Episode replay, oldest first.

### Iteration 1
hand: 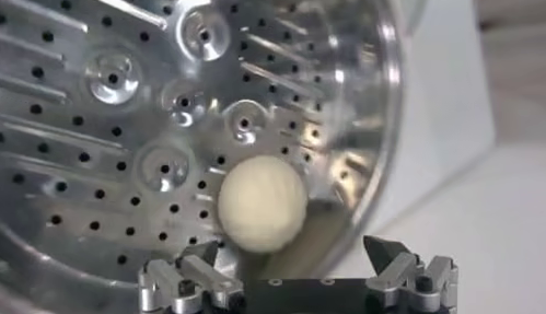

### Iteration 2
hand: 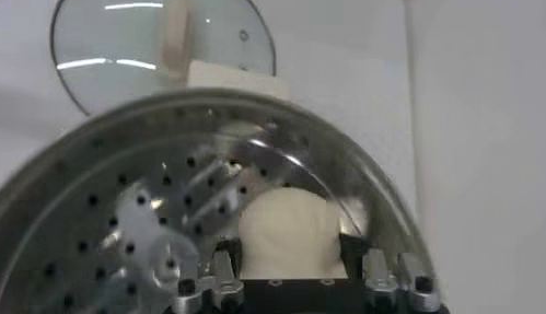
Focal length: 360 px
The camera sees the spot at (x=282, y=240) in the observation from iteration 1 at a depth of 27.5 cm.
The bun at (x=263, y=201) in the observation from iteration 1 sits 27.4 cm from the camera.
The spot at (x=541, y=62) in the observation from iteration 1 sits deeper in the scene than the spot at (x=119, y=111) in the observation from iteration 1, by 67.6 cm.
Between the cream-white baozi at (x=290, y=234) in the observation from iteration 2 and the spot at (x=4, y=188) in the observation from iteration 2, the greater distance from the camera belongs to the cream-white baozi at (x=290, y=234) in the observation from iteration 2.
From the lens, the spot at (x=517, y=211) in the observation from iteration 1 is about 52.3 cm away.
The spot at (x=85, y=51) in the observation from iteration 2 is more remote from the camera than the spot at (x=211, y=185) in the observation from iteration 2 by 15.5 cm.
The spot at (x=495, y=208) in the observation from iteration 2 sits 44.5 cm from the camera.
